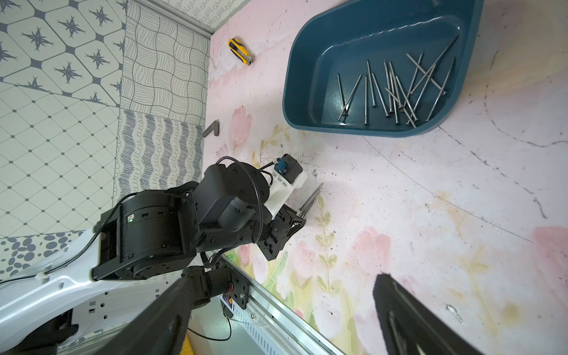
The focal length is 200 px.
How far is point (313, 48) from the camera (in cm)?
35.5
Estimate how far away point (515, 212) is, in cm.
20.1
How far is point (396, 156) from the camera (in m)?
0.281
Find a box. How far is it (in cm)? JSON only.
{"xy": [295, 92], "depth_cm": 36.4}
